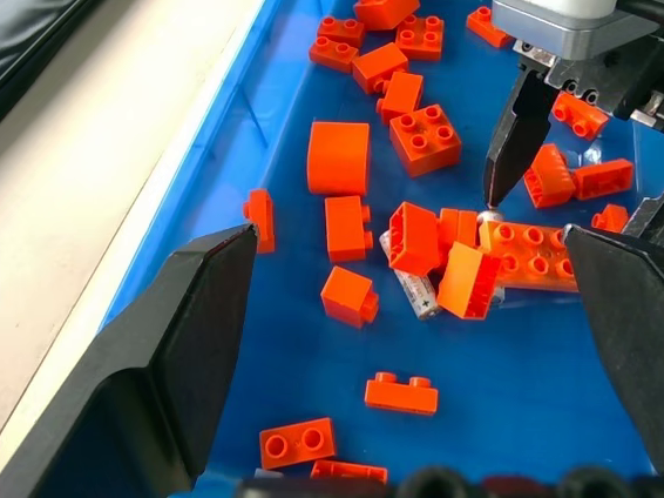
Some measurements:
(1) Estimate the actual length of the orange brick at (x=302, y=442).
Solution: It comes to about 0.027 m.
